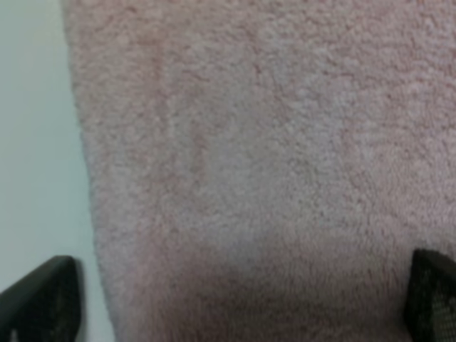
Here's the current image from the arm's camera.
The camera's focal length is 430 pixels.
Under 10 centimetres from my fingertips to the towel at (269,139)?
Yep.
